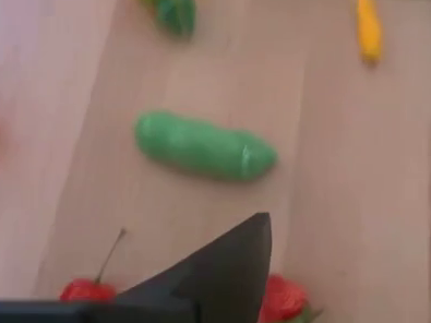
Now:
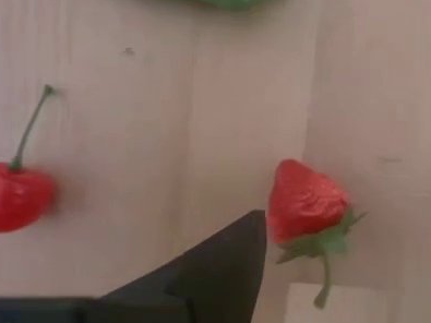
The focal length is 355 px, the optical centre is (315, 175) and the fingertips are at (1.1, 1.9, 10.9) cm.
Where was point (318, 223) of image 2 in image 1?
[288, 313]
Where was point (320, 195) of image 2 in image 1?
[290, 296]
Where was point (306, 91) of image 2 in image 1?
[285, 228]
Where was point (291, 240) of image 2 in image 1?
out of view
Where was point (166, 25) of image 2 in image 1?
[197, 192]
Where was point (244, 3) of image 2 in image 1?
[243, 178]
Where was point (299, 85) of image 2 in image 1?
[280, 225]
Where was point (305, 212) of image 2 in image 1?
[281, 306]
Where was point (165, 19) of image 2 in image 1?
[196, 188]
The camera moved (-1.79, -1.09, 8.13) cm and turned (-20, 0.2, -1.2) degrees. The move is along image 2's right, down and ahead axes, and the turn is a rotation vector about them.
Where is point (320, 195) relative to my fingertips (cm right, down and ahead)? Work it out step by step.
In image 1: (290, 296)
Lens distortion: small
With the camera's turn undone = (290, 296) rotated by (20, -0.2, 1.2) degrees = (289, 167)
Shift in x = 289 - 320 = -31 px
Pixels from centre = 289 - 315 = -26 px
Depth = (focal length × move right - pixels from centre × move ahead) / shift = (355 × (-1.79) - (-26) × 8.13) / (-31) = (-635.45 - (-211.38)) / (-31) = -424.07 / (-31) = 13.7 cm
Right of the camera = (x - centre x) × depth / focal length = (320 - 315) × 13.7 / 355 = 0.2 cm
Down from the camera = (y - centre y) × depth / focal length = (195 - 175) × 13.7 / 355 = 0.8 cm
From the fingertips = (right, down, depth) - fingertips = (0.2, 0.8, 13.7) - (1.1, 1.9, 10.9) = (-0.9, -1.1, 2.8) cm
Between the fingers? no
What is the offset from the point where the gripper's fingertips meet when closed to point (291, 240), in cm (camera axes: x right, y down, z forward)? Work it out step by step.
In image 1: out of view, so can't triangulate
Depth ≈ 13.2 cm
Right of the camera = (x - centre x) × depth / focal length = (291 - 315) × 13.2 / 355 = -0.9 cm
Down from the camera = (y - centre y) × depth / focal length = (240 - 175) × 13.2 / 355 = 2.4 cm
From the fingertips = (right, down, depth) - fingertips = (-0.9, 2.4, 13.2) - (1.1, 1.9, 10.9) = (-2.0, 0.5, 2.3) cm
Between the fingers? no
